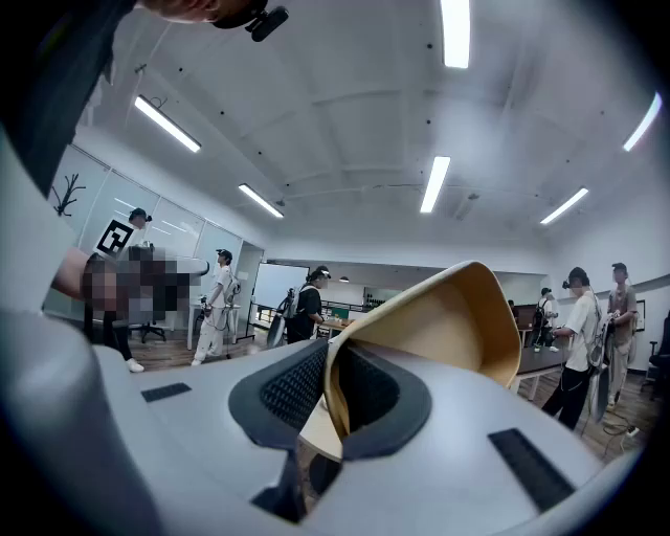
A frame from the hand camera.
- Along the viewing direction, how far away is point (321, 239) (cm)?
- 442.3 cm or so.
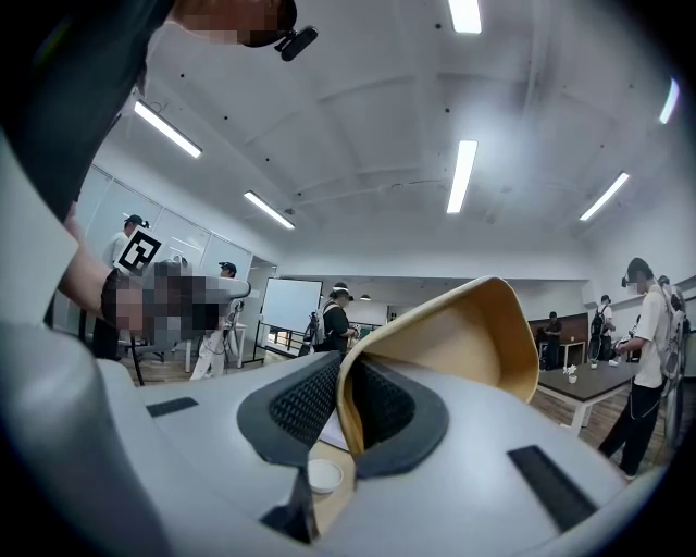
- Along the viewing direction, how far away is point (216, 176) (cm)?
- 274.7 cm or so.
